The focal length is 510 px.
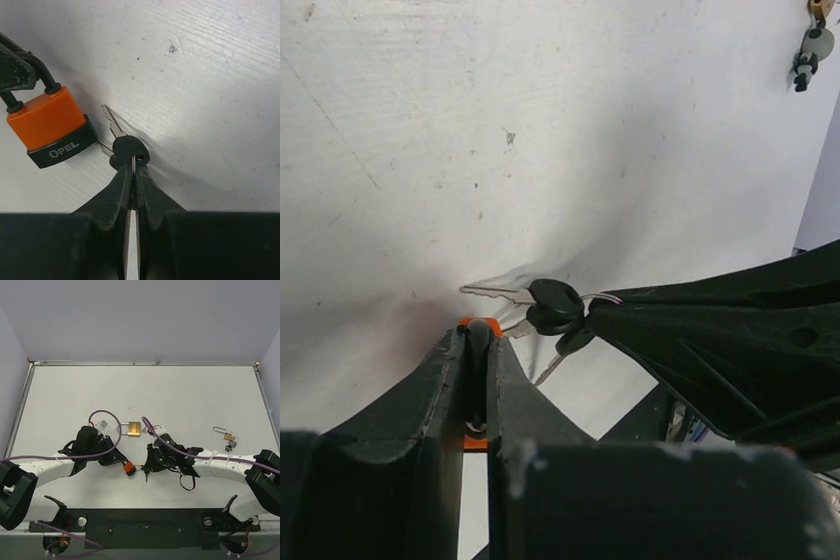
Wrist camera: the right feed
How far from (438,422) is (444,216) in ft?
0.35

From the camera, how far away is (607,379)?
1.121 feet

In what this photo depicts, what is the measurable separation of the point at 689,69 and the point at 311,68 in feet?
0.75

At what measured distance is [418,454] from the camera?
0.06m

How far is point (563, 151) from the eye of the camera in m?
0.22

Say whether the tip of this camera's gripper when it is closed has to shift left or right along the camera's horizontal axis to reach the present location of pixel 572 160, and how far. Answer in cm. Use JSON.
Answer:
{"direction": "right", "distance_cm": 2.9}

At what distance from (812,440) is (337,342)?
173mm

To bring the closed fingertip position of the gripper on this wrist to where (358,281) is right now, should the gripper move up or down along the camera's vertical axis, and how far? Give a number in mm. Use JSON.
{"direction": "up", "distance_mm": 18}

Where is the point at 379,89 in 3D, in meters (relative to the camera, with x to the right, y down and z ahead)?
(-0.051, -0.054, 0.139)

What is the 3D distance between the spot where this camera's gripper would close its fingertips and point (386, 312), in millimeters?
40

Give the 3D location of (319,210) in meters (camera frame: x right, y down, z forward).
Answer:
(-0.067, -0.020, 0.134)

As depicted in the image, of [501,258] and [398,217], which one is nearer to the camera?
[398,217]

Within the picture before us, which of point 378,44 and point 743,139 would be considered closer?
point 378,44

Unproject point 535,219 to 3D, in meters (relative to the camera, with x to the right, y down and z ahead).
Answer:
(-0.011, -0.026, 0.219)

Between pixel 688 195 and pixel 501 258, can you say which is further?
pixel 688 195

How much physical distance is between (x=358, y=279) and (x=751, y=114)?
350mm

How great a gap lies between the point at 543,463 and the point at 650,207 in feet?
0.94

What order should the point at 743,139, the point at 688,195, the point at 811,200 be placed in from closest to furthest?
the point at 688,195, the point at 743,139, the point at 811,200

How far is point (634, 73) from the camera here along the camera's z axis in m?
0.25

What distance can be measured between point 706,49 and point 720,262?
201mm

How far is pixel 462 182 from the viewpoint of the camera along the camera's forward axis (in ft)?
0.58

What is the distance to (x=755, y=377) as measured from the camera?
0.21 metres

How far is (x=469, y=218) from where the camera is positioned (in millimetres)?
185

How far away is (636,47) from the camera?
0.24 metres

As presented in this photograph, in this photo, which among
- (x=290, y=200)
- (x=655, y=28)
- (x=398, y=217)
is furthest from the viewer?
(x=655, y=28)

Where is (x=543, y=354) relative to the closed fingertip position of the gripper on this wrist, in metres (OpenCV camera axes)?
(0.016, 0.019, 0.113)

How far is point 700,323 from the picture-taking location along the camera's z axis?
0.20 meters
